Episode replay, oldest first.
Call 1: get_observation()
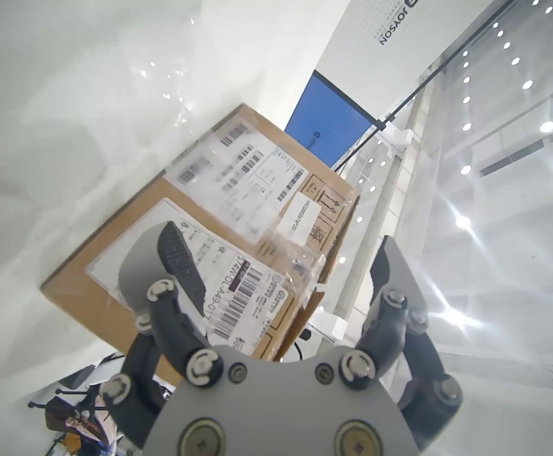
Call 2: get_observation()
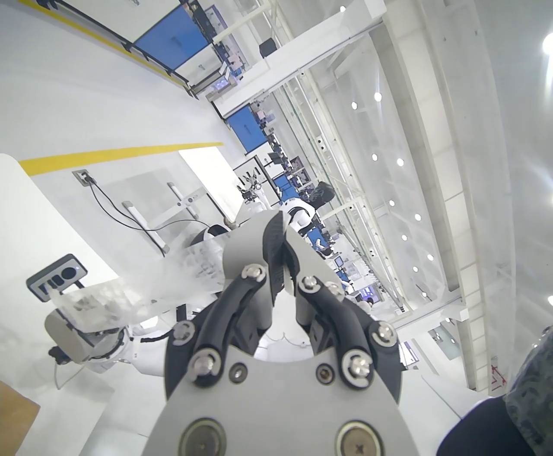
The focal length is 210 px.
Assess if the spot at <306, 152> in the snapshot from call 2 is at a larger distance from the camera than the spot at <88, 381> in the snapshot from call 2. yes
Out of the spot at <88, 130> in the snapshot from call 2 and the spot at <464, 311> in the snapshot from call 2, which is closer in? the spot at <88, 130> in the snapshot from call 2
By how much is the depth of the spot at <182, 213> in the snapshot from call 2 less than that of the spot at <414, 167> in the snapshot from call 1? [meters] 3.81 m
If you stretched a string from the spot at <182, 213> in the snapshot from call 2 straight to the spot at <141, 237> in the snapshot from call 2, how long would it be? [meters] 0.63 m
